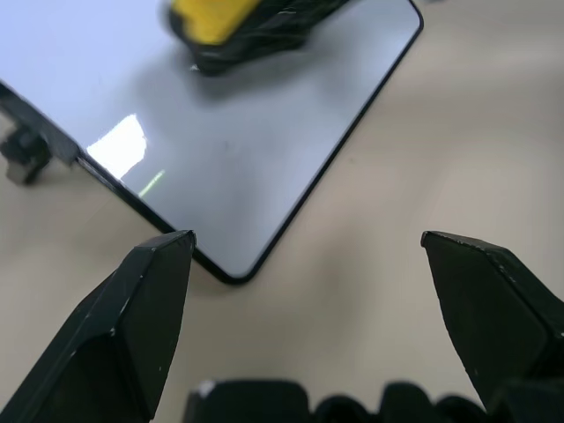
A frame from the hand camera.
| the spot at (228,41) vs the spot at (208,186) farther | spot at (208,186) |
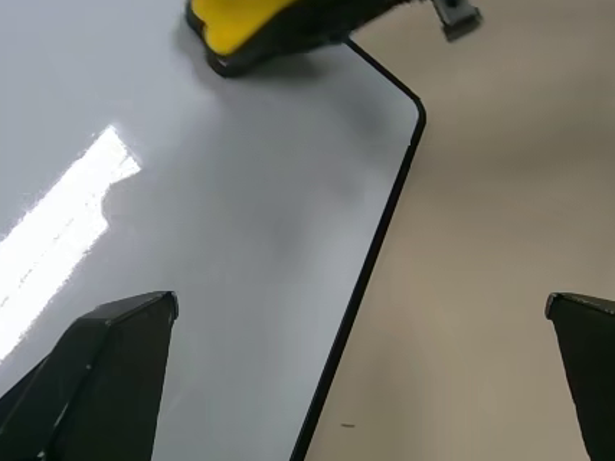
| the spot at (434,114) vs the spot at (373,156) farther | spot at (434,114) |
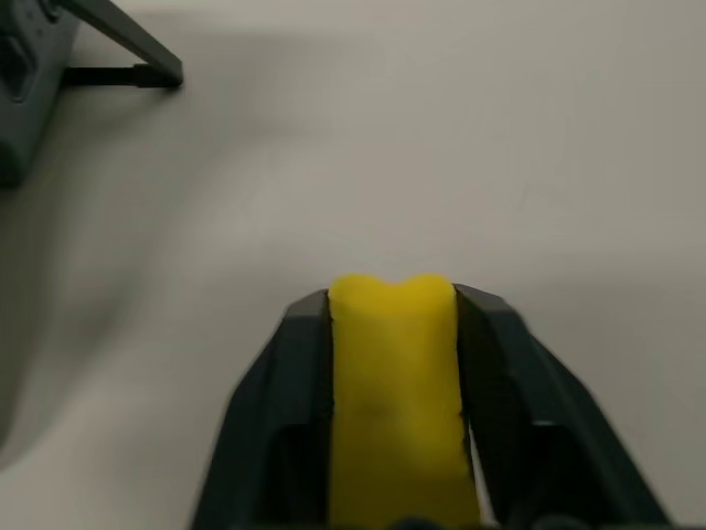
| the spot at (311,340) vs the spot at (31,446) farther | spot at (31,446) |
